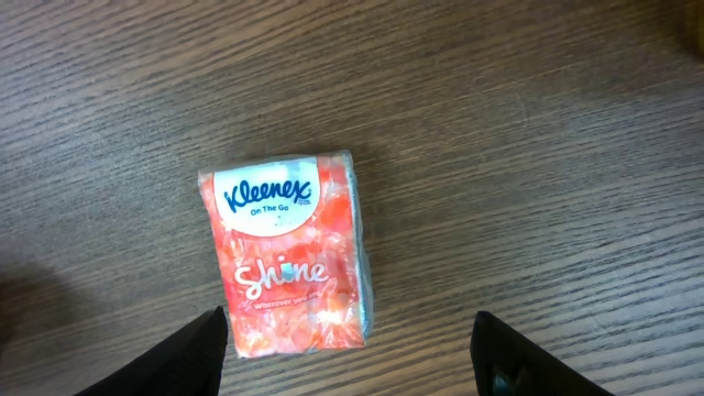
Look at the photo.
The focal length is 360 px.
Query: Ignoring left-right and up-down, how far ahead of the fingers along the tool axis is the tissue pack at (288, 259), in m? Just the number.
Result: 0.03
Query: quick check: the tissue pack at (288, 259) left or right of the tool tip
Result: left
